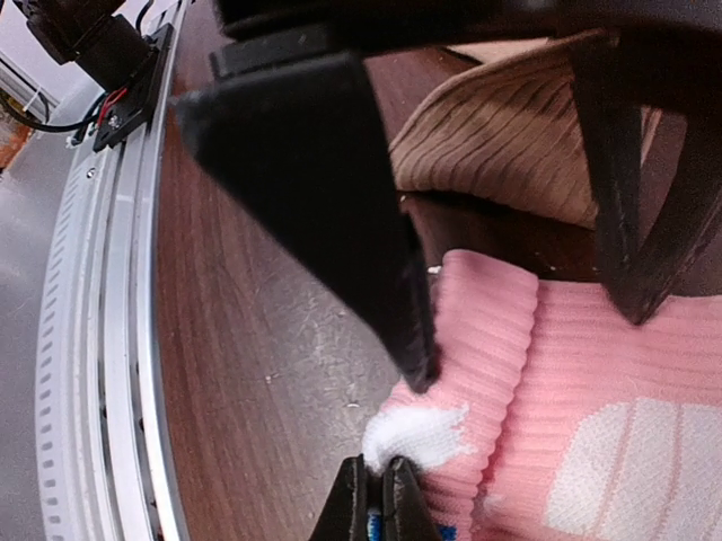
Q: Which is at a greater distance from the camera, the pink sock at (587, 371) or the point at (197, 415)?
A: the point at (197, 415)
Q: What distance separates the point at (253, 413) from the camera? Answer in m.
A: 0.126 m
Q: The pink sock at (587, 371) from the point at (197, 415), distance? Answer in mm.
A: 137 mm
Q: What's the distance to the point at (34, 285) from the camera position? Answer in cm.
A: 22.5 cm
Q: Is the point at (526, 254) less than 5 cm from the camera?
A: no
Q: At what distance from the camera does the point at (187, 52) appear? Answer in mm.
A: 276 mm
